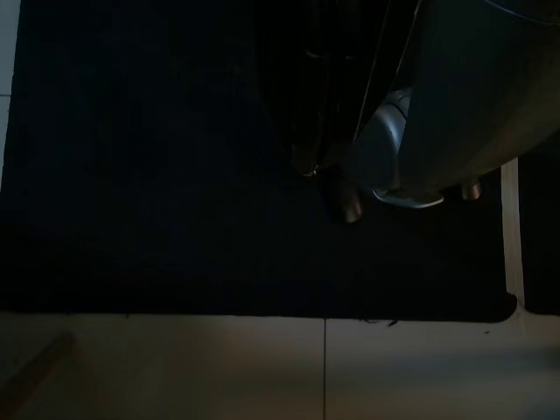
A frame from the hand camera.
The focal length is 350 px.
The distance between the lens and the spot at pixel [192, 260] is 60.9 centimetres.
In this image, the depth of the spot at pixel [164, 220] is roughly 61.2 centimetres.
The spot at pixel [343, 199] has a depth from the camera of 63.3 centimetres.
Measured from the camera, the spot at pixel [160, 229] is 61.0 centimetres away.
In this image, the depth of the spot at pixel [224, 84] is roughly 63.7 centimetres.
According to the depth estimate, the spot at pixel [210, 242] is 61.0 centimetres from the camera.
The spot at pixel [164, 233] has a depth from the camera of 61.0 centimetres.
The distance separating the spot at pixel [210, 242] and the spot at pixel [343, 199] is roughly 25.0 centimetres.
